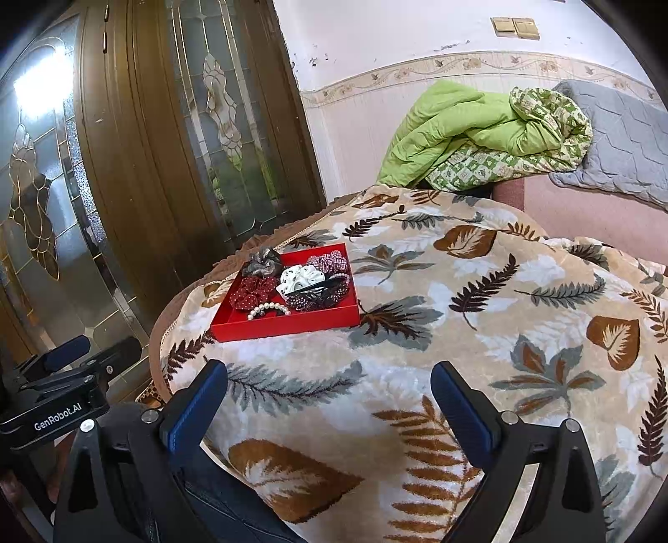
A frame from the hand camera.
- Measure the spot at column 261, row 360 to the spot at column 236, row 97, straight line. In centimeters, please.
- About 107.9 cm, straight-line.
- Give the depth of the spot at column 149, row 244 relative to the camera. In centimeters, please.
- Estimated at 75.2 cm.
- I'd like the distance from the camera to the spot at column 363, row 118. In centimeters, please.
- The depth is 97.1 cm.
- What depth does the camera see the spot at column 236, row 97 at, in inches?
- 32.3 in or so.
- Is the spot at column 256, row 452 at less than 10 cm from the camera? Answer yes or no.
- No.
